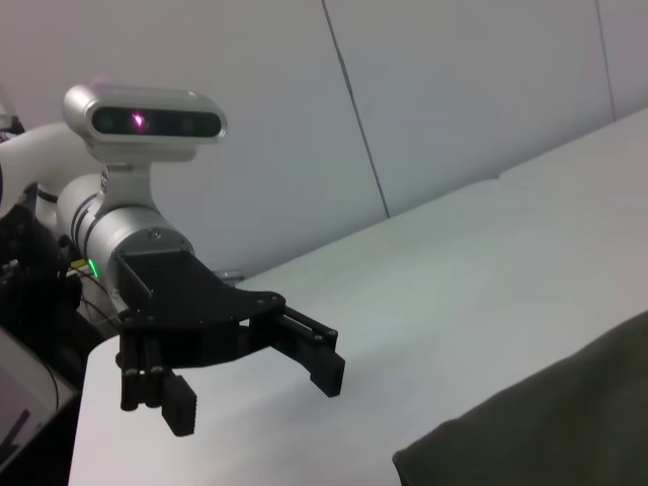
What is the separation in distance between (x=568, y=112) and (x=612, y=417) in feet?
2.106

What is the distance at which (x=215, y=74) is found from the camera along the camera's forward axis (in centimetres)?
76.6

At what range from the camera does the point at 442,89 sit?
856 mm

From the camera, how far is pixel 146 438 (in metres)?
0.547

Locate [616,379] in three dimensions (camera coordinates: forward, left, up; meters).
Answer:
(0.416, -0.192, -0.090)

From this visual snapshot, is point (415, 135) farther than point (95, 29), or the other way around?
point (415, 135)

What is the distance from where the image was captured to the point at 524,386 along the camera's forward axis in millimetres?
440

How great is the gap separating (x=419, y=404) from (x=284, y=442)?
0.109 metres

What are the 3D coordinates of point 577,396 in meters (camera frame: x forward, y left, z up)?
(0.412, -0.165, -0.101)

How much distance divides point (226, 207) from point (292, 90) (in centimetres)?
17.7

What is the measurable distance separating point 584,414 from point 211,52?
1.925 ft

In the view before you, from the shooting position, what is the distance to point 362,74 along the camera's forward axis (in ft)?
2.684

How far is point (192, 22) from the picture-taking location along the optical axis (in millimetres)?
740

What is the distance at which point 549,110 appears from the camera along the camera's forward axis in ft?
2.991

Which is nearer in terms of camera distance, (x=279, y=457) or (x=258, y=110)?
(x=279, y=457)

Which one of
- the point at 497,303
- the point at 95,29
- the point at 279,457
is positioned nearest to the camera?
the point at 279,457

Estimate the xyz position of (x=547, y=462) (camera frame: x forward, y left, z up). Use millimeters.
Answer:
(372, -131, -130)

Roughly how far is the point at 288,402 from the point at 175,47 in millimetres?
457

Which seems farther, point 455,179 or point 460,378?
point 455,179

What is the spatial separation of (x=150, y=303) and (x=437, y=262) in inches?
16.73

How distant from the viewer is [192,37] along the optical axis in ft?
2.446

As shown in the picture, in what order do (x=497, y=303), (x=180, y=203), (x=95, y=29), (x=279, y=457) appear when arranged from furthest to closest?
(x=180, y=203), (x=95, y=29), (x=497, y=303), (x=279, y=457)

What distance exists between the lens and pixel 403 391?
19.01 inches
